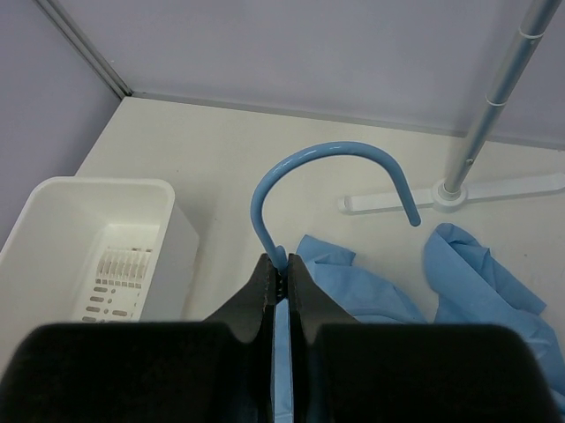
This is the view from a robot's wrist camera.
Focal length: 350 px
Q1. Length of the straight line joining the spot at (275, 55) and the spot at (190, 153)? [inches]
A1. Looks like 11.2in.

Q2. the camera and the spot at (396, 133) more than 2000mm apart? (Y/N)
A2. N.

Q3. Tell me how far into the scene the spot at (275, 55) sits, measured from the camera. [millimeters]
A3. It's 647mm away.

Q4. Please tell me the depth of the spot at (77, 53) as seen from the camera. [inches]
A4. The camera is 31.2in from the spot at (77, 53).

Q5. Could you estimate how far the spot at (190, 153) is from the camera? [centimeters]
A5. The spot at (190, 153) sits about 77.5cm away.

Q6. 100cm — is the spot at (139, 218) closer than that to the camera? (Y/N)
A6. Y.

